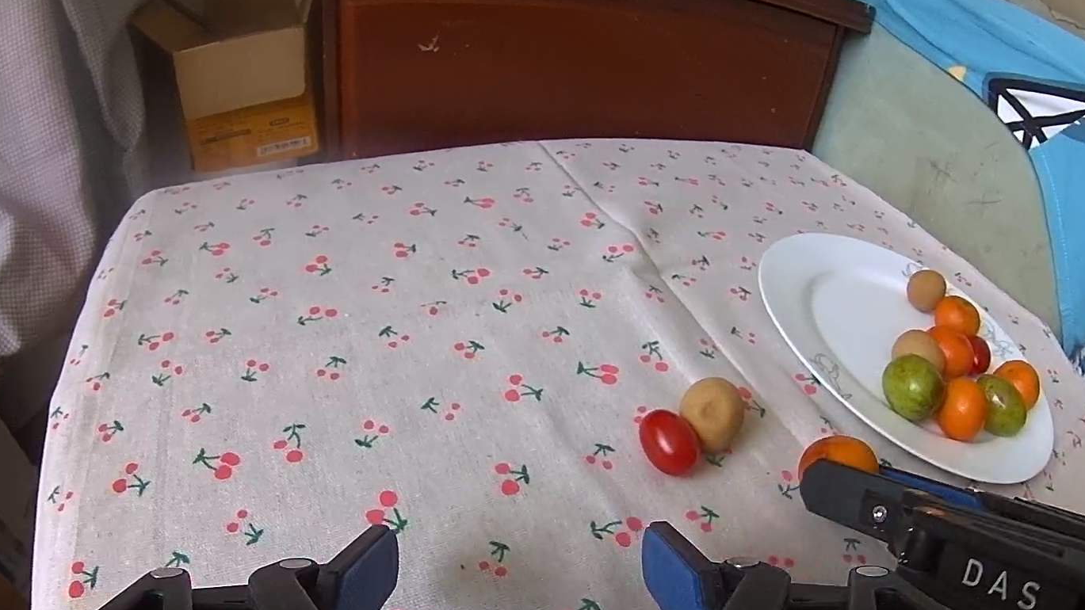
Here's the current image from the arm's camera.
**Can you estimate how wide the tomato near (670,442) actually is in cm?**
1.9

**Between the brown wooden cabinet near (571,43) and the tomato near (670,442), which is nearer the lens?**
tomato

**Compute the real length of the tomato near (670,442). I need it in cm.**
2.7

**What depth would a depth sensor at the camera report for the cardboard box near (238,75) in cm?**
42.3

